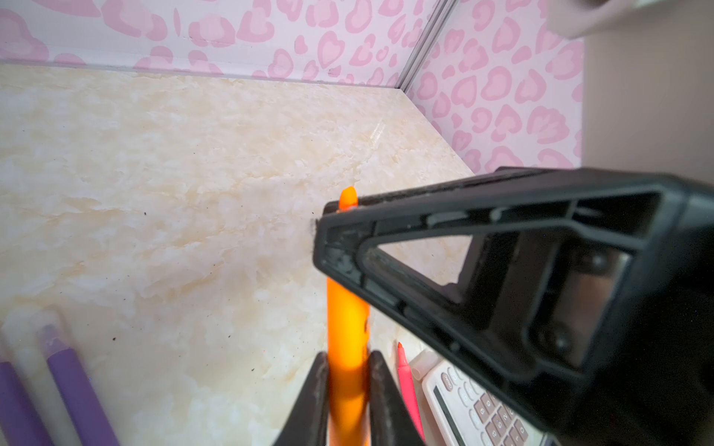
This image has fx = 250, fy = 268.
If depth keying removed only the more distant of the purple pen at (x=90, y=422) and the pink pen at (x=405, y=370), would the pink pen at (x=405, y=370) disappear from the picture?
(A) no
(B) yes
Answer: B
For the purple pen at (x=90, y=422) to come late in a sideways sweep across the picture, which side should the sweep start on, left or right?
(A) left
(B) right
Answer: B
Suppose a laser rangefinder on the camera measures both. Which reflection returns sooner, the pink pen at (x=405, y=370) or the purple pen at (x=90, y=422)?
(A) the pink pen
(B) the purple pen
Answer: B
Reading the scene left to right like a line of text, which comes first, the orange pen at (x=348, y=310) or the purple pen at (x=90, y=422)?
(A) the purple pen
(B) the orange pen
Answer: A
